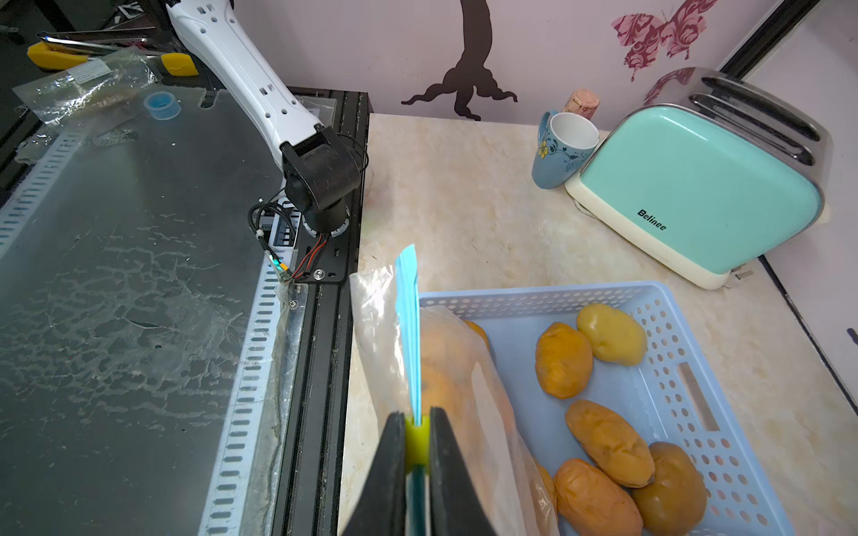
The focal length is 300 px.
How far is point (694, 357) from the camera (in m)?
0.347
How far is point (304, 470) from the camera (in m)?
0.328
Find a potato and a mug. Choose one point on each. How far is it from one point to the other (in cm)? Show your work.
Potato: pixel (606, 436), depth ≈ 31.9 cm
Mug: pixel (567, 131), depth ≈ 50.8 cm
Gap in the image plane ≈ 38.1 cm
Depth gap = 50.8 - 31.9 = 18.9 cm
Total distance = sqrt(gap in the image plane^2 + depth gap^2) = sqrt(38.1^2 + 18.9^2) = 42.5 cm
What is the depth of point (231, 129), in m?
0.547
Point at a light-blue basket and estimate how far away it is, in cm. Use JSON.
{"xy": [666, 395], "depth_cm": 37.7}
